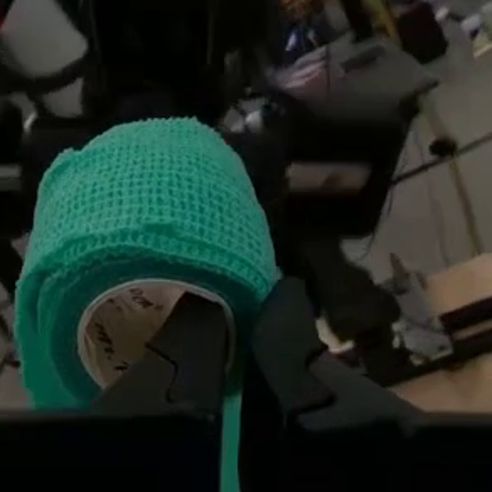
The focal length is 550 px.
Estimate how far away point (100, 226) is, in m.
0.099
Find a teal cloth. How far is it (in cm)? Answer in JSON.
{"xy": [149, 214], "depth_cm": 9.9}
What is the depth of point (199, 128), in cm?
12.5
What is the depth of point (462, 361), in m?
0.683
